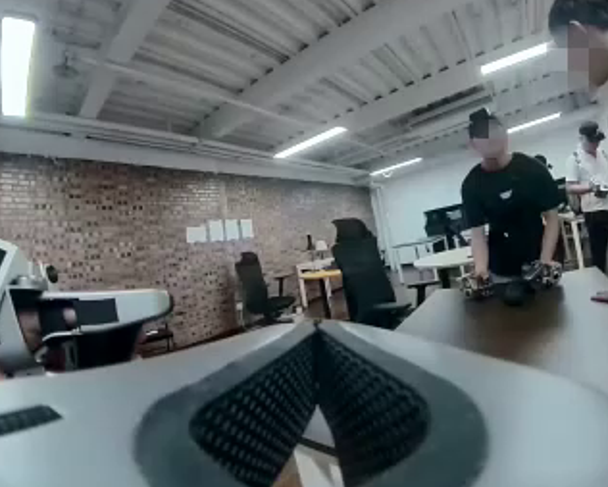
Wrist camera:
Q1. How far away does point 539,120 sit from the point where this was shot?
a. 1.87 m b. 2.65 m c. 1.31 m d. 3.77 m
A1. d. 3.77 m

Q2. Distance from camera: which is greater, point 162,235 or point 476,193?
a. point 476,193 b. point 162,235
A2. b. point 162,235

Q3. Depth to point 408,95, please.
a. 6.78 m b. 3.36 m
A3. b. 3.36 m

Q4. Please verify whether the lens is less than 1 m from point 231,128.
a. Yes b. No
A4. b. No

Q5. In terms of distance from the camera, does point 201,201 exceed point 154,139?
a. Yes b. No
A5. a. Yes

